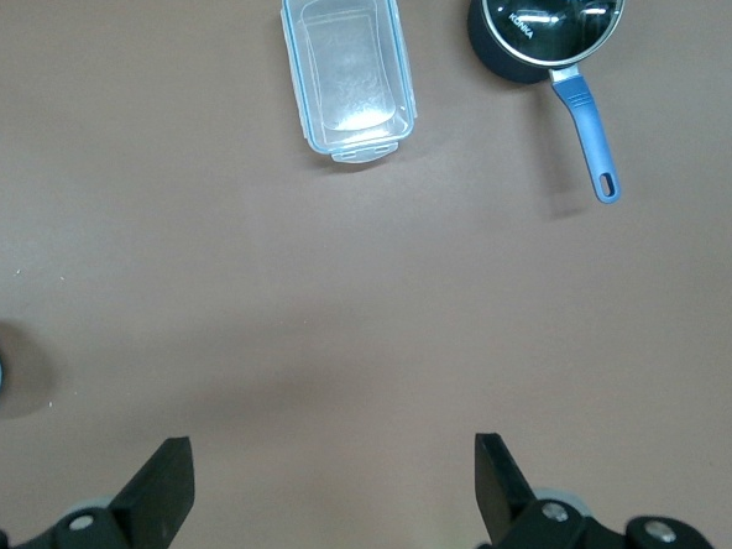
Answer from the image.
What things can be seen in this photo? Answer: A clear rectangular container with a light blue rim, a dark lidded saucepan with a blue handle, two black gripper fingers, and a sliver of something blue at the left edge, all over a plain brownish surface.
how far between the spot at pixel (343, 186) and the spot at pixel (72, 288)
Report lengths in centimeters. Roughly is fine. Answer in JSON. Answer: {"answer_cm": 39}
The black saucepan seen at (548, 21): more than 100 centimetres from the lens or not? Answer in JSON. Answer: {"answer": false}
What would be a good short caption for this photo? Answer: Kitchenware above two robot gripper fingers
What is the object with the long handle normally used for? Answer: It is normally used for cooking or heating food on a stove.
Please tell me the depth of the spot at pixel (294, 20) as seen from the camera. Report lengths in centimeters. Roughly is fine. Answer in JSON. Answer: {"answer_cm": 60}
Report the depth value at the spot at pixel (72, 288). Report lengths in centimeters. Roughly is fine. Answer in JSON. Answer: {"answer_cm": 65}
